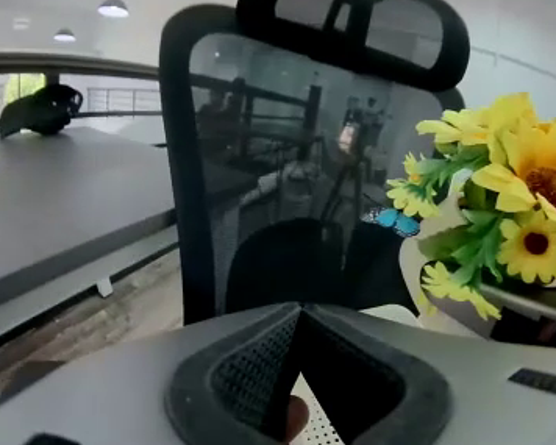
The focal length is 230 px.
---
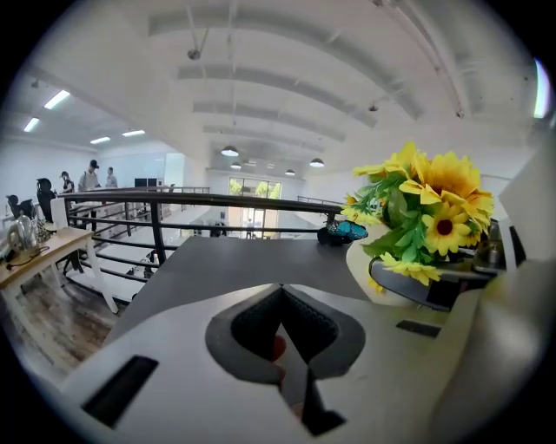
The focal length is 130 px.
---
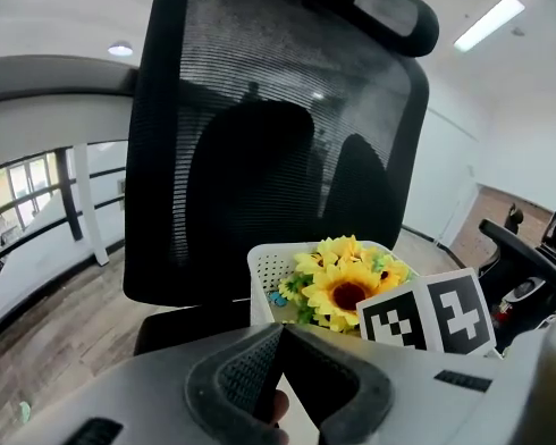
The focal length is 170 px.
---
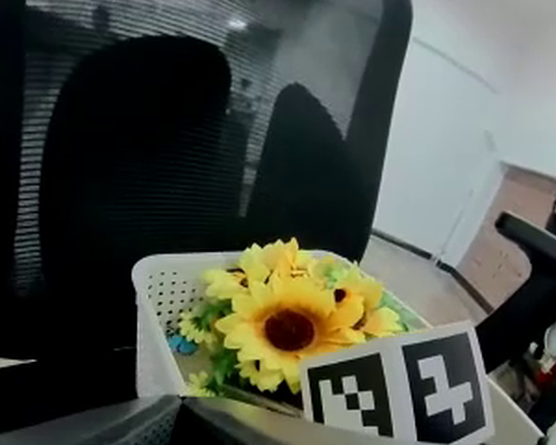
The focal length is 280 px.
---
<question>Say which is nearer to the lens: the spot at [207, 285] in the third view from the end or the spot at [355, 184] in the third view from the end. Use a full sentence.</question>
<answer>Out of the spot at [207, 285] in the third view from the end and the spot at [355, 184] in the third view from the end, closest to the camera is the spot at [207, 285] in the third view from the end.</answer>
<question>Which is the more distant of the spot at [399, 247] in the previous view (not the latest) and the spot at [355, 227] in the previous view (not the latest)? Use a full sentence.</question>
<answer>Checking the spot at [399, 247] in the previous view (not the latest) against the spot at [355, 227] in the previous view (not the latest), the farther from the camera turns out to be the spot at [399, 247] in the previous view (not the latest).</answer>
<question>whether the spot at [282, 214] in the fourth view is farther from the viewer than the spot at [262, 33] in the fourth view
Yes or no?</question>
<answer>yes</answer>
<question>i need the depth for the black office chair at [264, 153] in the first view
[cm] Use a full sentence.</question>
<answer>The camera depth at the black office chair at [264, 153] in the first view is 29.1 cm.</answer>
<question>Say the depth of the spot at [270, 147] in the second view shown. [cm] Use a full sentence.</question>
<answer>The spot at [270, 147] in the second view shown is at a depth of 544.1 cm.</answer>
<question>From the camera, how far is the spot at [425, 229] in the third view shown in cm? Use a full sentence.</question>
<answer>The camera sees the spot at [425, 229] in the third view shown at a depth of 268.8 cm.</answer>
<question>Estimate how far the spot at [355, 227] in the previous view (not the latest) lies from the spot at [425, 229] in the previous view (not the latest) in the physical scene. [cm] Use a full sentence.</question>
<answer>From the spot at [425, 229] in the previous view (not the latest) to the spot at [355, 227] in the previous view (not the latest) it is 363.0 cm.</answer>
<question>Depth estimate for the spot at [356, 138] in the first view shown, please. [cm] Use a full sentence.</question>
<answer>The estimated depth of the spot at [356, 138] in the first view shown from the camera is 31.4 cm.</answer>
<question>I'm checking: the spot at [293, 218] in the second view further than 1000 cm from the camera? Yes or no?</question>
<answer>no</answer>
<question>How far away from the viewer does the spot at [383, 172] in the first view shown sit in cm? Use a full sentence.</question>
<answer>From where the picture was taken, the spot at [383, 172] in the first view shown is about 33.6 cm away.</answer>
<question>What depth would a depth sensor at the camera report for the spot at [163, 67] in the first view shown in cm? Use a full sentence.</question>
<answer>Looking through the camera, the spot at [163, 67] in the first view shown is about 23.1 cm away.</answer>
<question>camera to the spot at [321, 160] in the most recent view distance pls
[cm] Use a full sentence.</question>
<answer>The range from the camera to the spot at [321, 160] in the most recent view is 31.4 cm.</answer>
